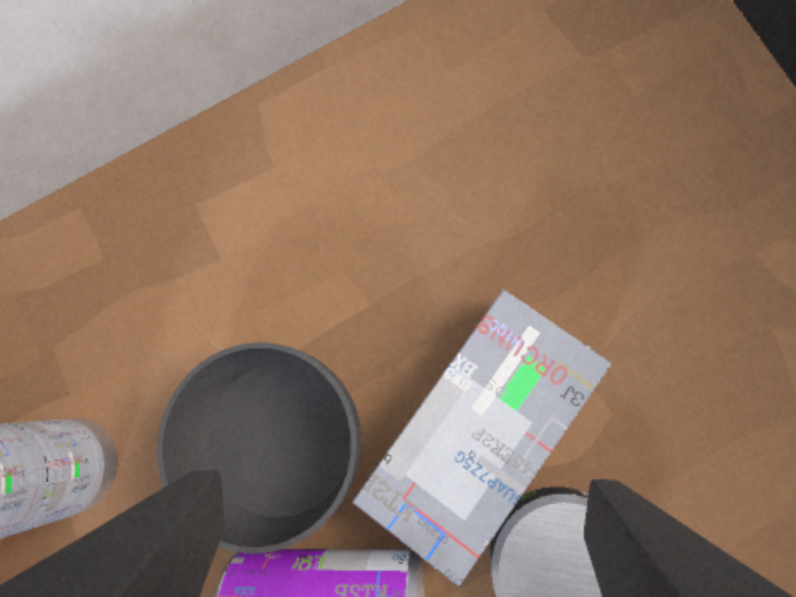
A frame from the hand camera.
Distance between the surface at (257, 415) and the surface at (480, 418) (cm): 15
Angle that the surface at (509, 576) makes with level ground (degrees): 0
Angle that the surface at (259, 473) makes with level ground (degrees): 0
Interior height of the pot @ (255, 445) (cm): 4
